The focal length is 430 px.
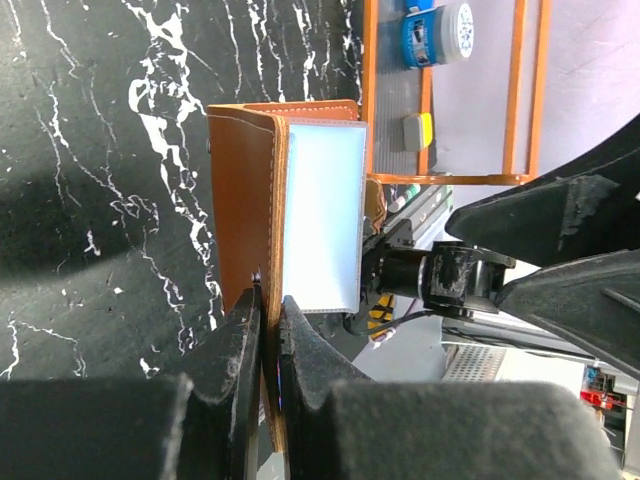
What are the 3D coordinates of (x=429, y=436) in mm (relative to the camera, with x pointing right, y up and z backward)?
(8, -14, -32)

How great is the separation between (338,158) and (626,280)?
0.113 m

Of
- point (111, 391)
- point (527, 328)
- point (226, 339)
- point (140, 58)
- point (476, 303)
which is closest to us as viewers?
point (111, 391)

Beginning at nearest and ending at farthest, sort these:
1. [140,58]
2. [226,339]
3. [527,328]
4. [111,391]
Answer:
[111,391]
[226,339]
[140,58]
[527,328]

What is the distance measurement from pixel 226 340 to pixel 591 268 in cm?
13.6

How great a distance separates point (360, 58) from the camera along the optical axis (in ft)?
1.623

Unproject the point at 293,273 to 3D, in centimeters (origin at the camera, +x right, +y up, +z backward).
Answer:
(-0.9, -1.0, -13.5)

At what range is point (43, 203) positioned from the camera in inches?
8.58

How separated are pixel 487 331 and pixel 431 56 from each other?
52.4 cm

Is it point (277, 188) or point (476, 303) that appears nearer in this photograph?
point (277, 188)

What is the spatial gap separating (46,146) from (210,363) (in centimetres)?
20.0

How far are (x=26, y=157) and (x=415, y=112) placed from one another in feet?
1.629

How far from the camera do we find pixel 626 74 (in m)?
0.610

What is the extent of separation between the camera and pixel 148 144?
27.1 cm

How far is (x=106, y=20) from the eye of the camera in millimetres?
239

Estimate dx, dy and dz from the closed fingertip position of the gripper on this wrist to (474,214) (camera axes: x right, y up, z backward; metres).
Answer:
(0.091, 0.031, -0.066)

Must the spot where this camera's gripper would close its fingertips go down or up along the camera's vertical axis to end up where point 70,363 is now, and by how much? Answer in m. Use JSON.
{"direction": "down", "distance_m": 0.053}

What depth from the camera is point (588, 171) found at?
0.689ft

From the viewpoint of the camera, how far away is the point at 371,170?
0.494 metres

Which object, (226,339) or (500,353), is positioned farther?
(500,353)

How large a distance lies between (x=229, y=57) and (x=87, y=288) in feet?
0.654

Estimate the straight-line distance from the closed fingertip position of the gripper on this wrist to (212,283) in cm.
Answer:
19.3

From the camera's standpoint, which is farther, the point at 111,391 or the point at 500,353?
the point at 500,353

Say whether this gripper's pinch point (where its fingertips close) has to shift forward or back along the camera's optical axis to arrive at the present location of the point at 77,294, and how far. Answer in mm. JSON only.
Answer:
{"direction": "forward", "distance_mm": 90}

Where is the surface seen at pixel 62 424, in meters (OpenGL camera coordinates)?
(-0.019, -0.014, -0.030)

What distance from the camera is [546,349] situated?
2.556 feet

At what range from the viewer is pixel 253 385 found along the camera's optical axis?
8.7 centimetres
